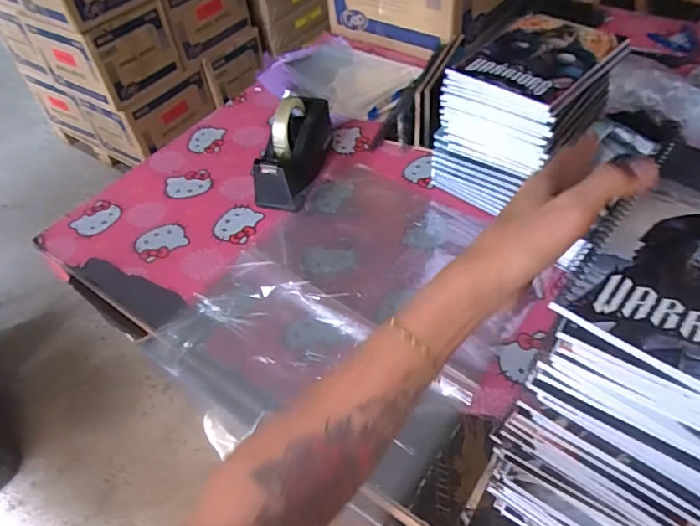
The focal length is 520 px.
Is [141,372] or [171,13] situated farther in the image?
[171,13]

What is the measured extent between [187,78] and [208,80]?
11.8 cm

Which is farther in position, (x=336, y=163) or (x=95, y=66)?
(x=95, y=66)

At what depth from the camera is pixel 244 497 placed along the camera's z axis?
302mm

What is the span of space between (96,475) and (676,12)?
9.025ft

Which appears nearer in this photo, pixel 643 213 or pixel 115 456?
pixel 643 213

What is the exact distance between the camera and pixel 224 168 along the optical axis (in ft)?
3.23

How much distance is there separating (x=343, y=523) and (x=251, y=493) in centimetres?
118.1

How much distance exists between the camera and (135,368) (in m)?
1.76

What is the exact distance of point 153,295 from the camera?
2.518ft

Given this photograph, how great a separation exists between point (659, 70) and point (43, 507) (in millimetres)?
1872

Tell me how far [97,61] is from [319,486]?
218.0cm

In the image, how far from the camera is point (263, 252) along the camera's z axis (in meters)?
0.81

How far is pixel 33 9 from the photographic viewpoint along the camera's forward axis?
2.17 m

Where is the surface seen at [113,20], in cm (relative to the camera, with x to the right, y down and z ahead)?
(-91.9, -94.2, 202.2)

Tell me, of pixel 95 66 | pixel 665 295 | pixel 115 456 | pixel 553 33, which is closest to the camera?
pixel 665 295

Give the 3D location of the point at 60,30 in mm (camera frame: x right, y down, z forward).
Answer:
(-1253, -1006, 2252)

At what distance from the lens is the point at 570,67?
0.66m

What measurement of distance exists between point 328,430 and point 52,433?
1766 mm

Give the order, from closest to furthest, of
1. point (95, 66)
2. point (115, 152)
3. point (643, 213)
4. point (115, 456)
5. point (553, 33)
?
point (643, 213), point (553, 33), point (115, 456), point (95, 66), point (115, 152)

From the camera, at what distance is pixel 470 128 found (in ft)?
2.49

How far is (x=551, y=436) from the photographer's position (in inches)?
15.58

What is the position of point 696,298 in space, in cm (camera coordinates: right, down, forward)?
(20.3, 2.1, 30.6)
